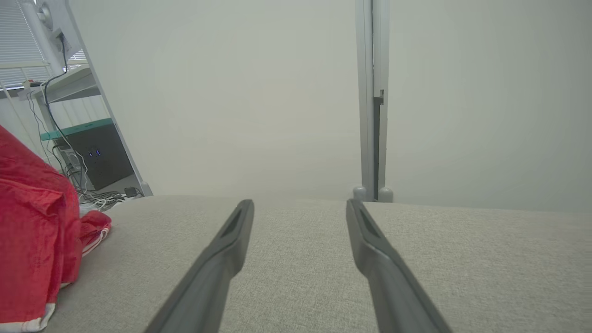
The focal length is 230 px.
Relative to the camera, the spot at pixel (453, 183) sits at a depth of 22.4 inches.
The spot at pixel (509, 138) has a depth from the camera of 19.1 inches.
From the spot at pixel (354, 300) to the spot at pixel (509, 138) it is 21.6 inches.
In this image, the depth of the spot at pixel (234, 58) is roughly 25.0 inches.
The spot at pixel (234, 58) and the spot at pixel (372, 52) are 14.6 inches apart.
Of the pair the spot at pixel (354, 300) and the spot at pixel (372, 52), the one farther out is the spot at pixel (372, 52).
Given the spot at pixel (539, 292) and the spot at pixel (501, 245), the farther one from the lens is the spot at pixel (501, 245).
